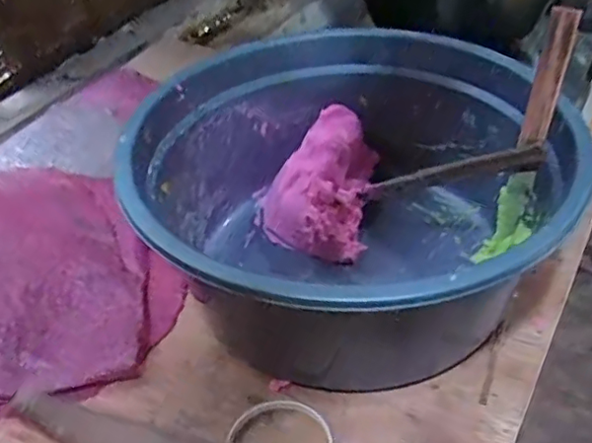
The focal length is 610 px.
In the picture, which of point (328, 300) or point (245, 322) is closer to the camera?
point (328, 300)

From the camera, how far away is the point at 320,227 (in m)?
0.653

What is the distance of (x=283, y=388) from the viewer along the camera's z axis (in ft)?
1.812

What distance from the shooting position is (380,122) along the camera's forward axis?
0.746m

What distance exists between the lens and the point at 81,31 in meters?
1.135

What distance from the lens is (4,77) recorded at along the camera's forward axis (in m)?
1.002

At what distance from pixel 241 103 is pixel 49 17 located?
54.6cm

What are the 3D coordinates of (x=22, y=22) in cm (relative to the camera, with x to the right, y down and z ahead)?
(-42.6, -31.0, 100.6)

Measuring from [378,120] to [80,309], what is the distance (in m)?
0.399

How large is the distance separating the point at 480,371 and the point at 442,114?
0.296 metres

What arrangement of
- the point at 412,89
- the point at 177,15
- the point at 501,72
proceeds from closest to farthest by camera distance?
the point at 501,72
the point at 412,89
the point at 177,15

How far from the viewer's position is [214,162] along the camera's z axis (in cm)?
69.7

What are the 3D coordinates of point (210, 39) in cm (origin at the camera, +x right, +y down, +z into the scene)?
(-19.3, -41.3, 144.0)

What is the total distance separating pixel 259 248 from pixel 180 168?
125 millimetres

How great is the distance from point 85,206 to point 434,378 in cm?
45.0

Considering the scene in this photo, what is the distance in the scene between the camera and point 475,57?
643 millimetres

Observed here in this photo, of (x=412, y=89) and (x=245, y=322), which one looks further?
(x=412, y=89)

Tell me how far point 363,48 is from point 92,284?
0.390m

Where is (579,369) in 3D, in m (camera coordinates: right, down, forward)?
(0.758, 0.395, 1.574)

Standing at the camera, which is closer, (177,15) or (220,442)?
(220,442)

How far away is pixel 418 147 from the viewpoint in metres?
0.738

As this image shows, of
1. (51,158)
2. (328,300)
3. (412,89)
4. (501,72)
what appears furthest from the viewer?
(51,158)

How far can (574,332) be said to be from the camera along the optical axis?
163.2 centimetres
